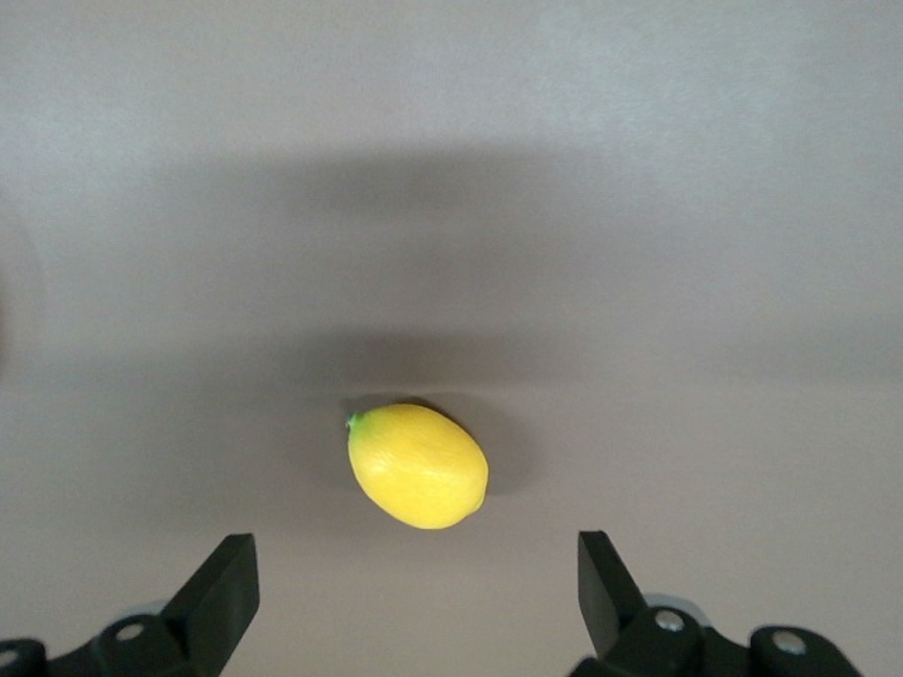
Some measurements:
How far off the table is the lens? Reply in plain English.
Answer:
The camera is at 29.1 cm.
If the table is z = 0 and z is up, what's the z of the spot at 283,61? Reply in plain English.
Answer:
It's 0.0 cm up.
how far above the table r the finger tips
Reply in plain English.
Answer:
The drop is 15.9 cm.
